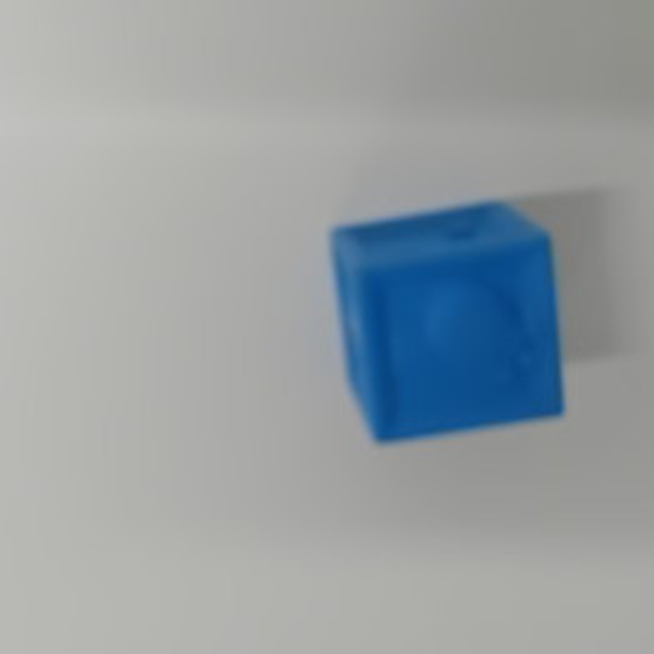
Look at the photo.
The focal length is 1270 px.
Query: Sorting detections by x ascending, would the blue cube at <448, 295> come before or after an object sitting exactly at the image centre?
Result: after
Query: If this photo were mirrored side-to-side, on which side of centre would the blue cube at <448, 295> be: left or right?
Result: left
